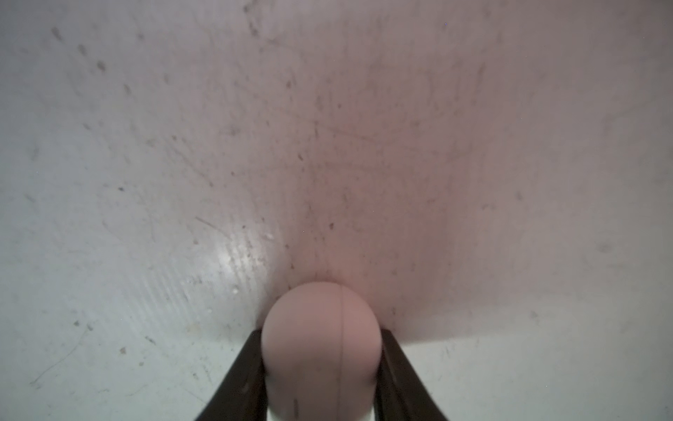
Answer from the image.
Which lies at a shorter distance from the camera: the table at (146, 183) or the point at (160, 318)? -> The table at (146, 183)
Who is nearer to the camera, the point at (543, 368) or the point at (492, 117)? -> The point at (492, 117)
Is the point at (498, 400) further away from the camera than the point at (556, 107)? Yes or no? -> Yes
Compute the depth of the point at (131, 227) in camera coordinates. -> Approximately 8 centimetres
